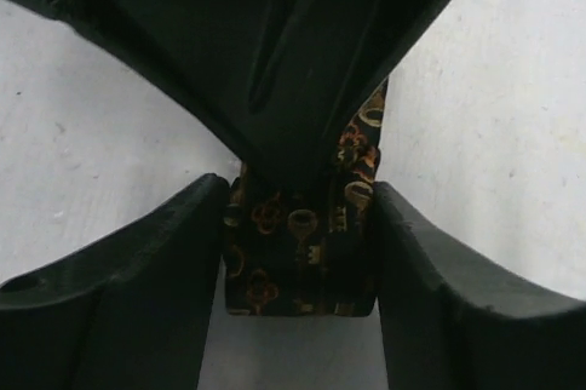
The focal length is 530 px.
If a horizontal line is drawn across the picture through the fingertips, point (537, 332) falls below it.
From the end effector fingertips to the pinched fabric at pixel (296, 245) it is 0.018 m.
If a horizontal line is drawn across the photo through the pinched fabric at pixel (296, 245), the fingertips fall above it.
